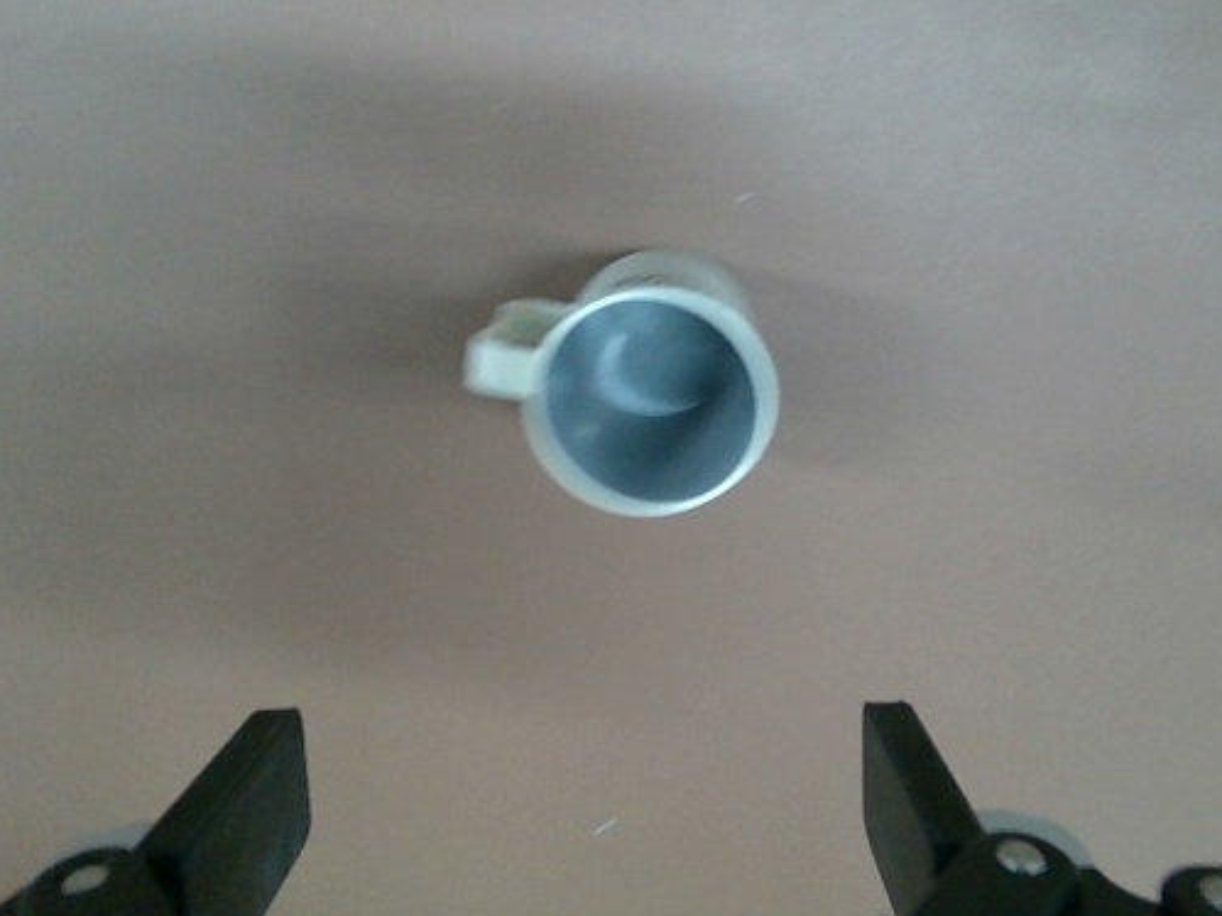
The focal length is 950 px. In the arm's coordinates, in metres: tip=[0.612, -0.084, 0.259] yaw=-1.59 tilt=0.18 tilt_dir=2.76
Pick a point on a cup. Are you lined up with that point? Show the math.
Cup: pixel (640, 380)
Going straight down, the gripper lands at: (658, 339)
Offset right in the image ≈ -0.009 m
Offset up in the image ≈ -0.020 m
Image right, in the arm's axes = (cos(yaw), sin(yaw)) = (cos(-1.59), sin(-1.59)) = (-0.019, -1.000)
Image up, in the arm's axes = (-sin(yaw), cos(yaw)) = (1.000, -0.019)
Move = offset right · image right + offset up · image up = -0.009 · (-0.019, -1.000) + (-0.020) · (1.000, -0.019) = (-0.020, 0.009) m
New position = tip + move = (0.612, -0.084) + (-0.020, 0.009) = (0.592, -0.075) m
Distance to move = √((-0.020)² + 0.009²) = 0.022 m
Lined up (within 0.02 m)? 0.022 ≥ 0.02, so no
